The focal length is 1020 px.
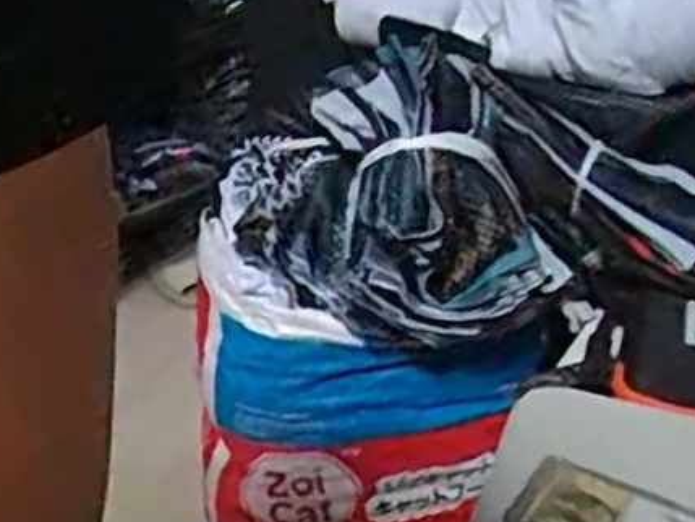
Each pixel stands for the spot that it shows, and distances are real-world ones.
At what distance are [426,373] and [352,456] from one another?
140 millimetres

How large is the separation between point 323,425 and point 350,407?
40mm

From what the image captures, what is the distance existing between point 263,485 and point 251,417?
78 millimetres

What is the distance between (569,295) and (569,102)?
8.73 inches

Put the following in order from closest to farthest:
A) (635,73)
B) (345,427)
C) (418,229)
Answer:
(418,229) < (635,73) < (345,427)

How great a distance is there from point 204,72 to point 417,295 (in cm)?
45.8

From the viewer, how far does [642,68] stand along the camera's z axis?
3.115 ft

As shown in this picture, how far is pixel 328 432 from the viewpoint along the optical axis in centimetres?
105.8

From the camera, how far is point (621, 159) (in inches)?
36.44

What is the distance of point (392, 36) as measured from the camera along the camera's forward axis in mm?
997

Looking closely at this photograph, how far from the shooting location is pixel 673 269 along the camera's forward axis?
3.068ft

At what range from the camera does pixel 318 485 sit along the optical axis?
1082 millimetres

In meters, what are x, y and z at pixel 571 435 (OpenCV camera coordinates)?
(0.178, 0.139, 0.820)

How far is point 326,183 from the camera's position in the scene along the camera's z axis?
962 millimetres

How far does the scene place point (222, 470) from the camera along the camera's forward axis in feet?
3.630

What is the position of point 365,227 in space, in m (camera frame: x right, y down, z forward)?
(0.015, -0.028, 0.879)

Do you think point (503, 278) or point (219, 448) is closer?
point (503, 278)

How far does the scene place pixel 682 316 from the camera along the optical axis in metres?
0.926

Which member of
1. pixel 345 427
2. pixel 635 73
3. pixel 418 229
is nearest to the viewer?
pixel 418 229

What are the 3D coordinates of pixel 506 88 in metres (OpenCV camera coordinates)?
(0.149, -0.162, 0.968)

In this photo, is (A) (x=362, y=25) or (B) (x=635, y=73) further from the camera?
(A) (x=362, y=25)

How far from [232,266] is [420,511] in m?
0.353

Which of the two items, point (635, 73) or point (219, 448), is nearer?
point (635, 73)
